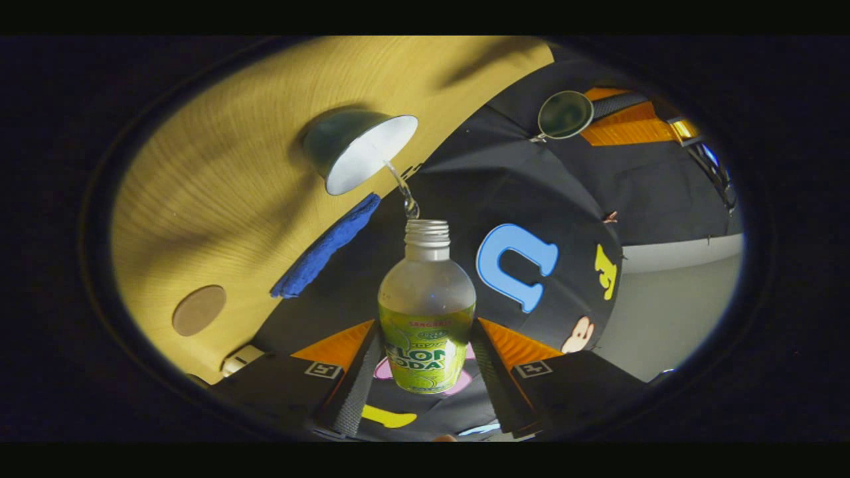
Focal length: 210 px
How far back from the lens is the bottle?
A) 10.6 cm B) 16.1 cm
A)
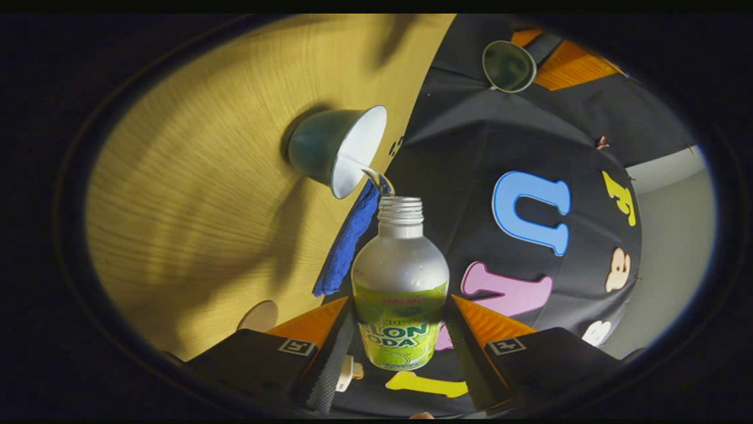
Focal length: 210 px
How far back from the lens is the bottle?
A) 10.6 cm B) 21.7 cm C) 44.4 cm
A)
